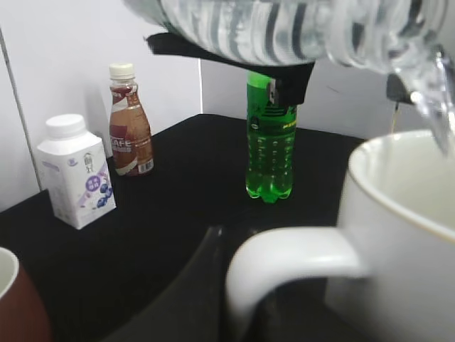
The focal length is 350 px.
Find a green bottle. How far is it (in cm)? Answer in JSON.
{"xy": [272, 122], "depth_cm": 43.2}
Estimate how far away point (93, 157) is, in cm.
41.6
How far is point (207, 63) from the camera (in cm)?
79.4
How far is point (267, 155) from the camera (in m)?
0.454
